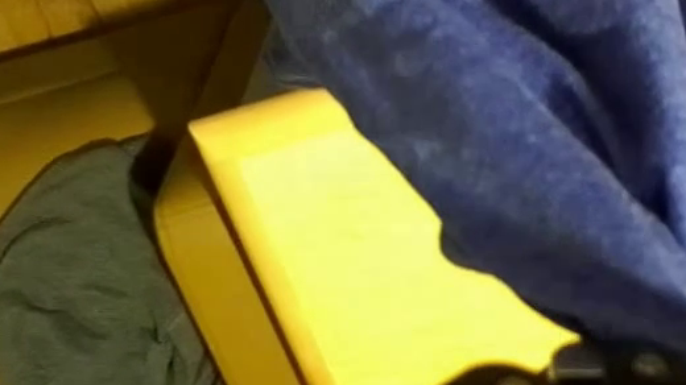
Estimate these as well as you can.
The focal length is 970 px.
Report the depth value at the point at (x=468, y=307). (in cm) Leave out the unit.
71.1
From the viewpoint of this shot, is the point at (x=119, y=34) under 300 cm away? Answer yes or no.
yes
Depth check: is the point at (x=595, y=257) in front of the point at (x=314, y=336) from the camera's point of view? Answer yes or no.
yes
